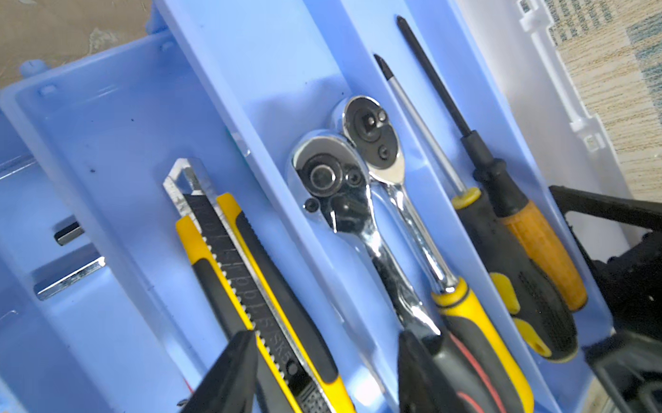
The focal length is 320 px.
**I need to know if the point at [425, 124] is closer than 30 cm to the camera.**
yes

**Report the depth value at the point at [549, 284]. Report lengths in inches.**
6.0

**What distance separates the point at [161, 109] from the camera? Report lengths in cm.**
14.0

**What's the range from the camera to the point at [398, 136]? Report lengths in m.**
0.135

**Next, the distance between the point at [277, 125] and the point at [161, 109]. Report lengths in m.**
0.058

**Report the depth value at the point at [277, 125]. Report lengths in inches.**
4.9

